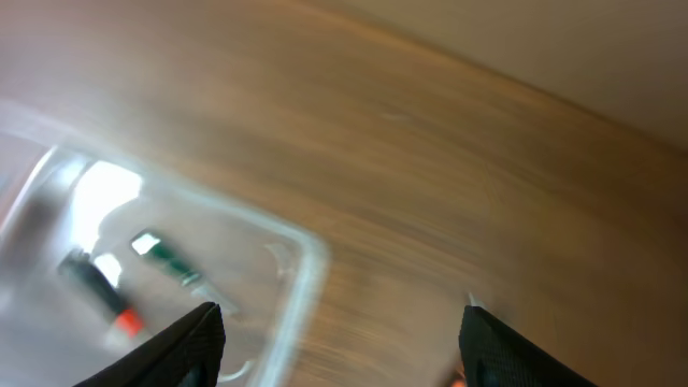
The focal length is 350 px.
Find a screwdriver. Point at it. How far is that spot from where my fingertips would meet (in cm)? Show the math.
Where the fingertips would meet: at (339, 320), depth ≈ 9.5 cm
Screwdriver: at (154, 248), depth ≈ 35.1 cm
Forward = object depth - fingertip depth = 35.1 - 9.5 = 25.6 cm
Right of the fingertips ≈ -18.8 cm
Down from the fingertips ≈ 2.2 cm
Straight-line distance = √(forward² + right² + down²) = √(25.6² + (-18.8)² + 2.2²) = 31.8 cm
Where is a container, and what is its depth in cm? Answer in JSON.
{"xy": [84, 198], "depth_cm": 34.8}
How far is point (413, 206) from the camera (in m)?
0.40
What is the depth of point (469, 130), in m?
0.42
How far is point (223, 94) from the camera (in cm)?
38.4
